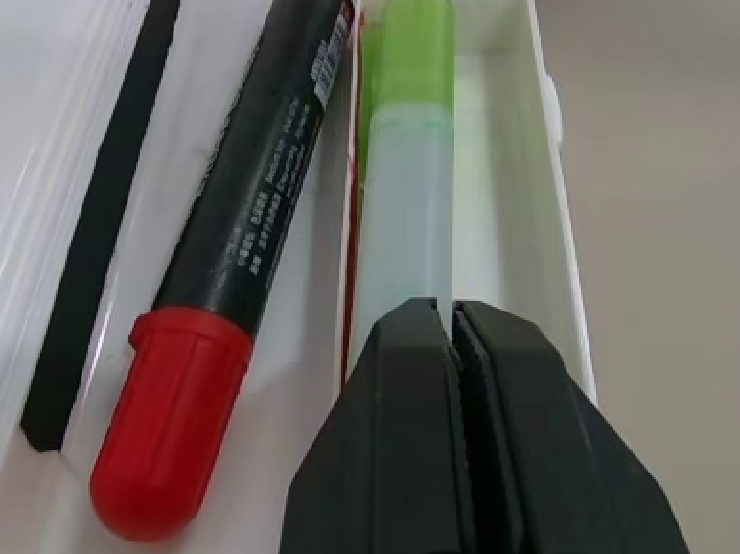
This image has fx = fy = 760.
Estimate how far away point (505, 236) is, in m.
0.145
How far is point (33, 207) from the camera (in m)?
0.134
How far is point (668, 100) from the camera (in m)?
0.173
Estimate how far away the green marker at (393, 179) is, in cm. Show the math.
Real size ≈ 1.7 cm
Opposite edges: (361, 178), (453, 182)
Apparent size = √((453 - 361)² + (182 - 178)²) = 92 px
Distance from the camera = focal length × real size / apparent size = 760 × 1.7 / 92 = 14.0 cm
